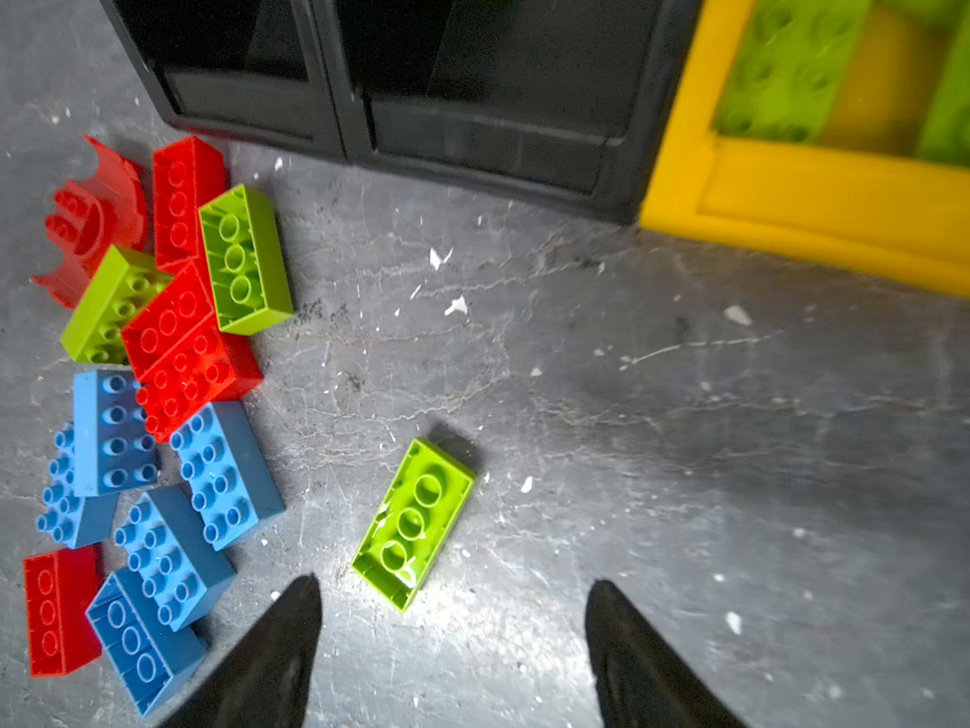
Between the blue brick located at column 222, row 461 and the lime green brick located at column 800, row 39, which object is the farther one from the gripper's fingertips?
the lime green brick
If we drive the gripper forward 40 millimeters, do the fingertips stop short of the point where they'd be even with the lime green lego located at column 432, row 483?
yes
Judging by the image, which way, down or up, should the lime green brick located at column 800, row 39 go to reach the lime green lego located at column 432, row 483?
down
